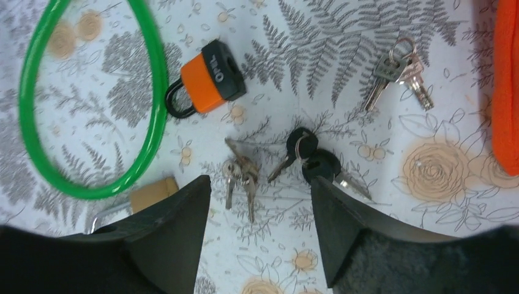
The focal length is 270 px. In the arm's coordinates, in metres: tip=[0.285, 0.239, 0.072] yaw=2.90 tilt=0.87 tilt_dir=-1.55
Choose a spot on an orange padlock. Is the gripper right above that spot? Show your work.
Orange padlock: pixel (209, 76)
Where the gripper would land: (286, 169)
Gap right in the image: about -0.054 m
Gap up in the image: about 0.072 m
Image right, in the arm's axes = (cos(yaw), sin(yaw)) = (cos(2.90), sin(2.90)) = (-0.971, 0.239)
Image up, in the arm's axes = (-sin(yaw), cos(yaw)) = (-0.239, -0.971)
Move = gap right * image right + gap up * image up = -0.054 * (-0.971, 0.239) + 0.072 * (-0.239, -0.971) = (0.035, -0.083) m
Goal = tip + move = (0.285, 0.239) + (0.035, -0.083) = (0.320, 0.156) m
Distance to move = sqrt(0.035^2 + (-0.083)^2) = 0.090 m
Lined up (within 0.02 m)? 0.090 >= 0.02, so no
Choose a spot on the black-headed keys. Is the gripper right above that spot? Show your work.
Black-headed keys: pixel (309, 159)
Where the gripper would land: (286, 169)
Gap right in the image: about 0.020 m
Gap up in the image: about 0.009 m
Image right, in the arm's axes = (cos(yaw), sin(yaw)) = (cos(2.90), sin(2.90)) = (-0.971, 0.239)
Image up, in the arm's axes = (-sin(yaw), cos(yaw)) = (-0.239, -0.971)
Move = gap right * image right + gap up * image up = 0.020 * (-0.971, 0.239) + 0.009 * (-0.239, -0.971) = (-0.022, -0.004) m
Goal = tip + move = (0.285, 0.239) + (-0.022, -0.004) = (0.263, 0.235) m
Distance to move = sqrt((-0.022)^2 + (-0.004)^2) = 0.022 m
Lined up (within 0.02 m)? 0.022 >= 0.02, so no
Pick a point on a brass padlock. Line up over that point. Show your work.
Brass padlock: pixel (150, 195)
Where the gripper would land: (286, 169)
Gap right in the image: about -0.120 m
Gap up in the image: about -0.024 m
Image right, in the arm's axes = (cos(yaw), sin(yaw)) = (cos(2.90), sin(2.90)) = (-0.971, 0.239)
Image up, in the arm's axes = (-sin(yaw), cos(yaw)) = (-0.239, -0.971)
Move = gap right * image right + gap up * image up = -0.120 * (-0.971, 0.239) + (-0.024) * (-0.239, -0.971) = (0.122, -0.005) m
Goal = tip + move = (0.285, 0.239) + (0.122, -0.005) = (0.407, 0.234) m
Distance to move = sqrt(0.122^2 + (-0.005)^2) = 0.122 m
Already lined up (within 0.02 m)? 0.122 >= 0.02, so no
